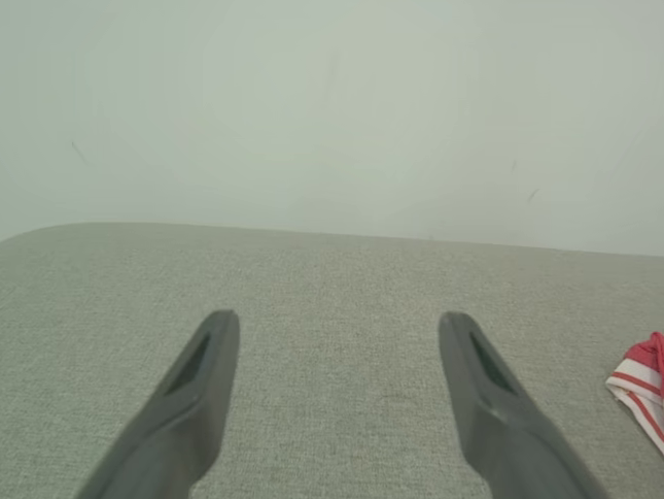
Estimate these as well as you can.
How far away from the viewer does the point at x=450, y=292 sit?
~14.7 inches
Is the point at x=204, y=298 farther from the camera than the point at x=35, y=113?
No
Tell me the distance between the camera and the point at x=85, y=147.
~25.1 inches
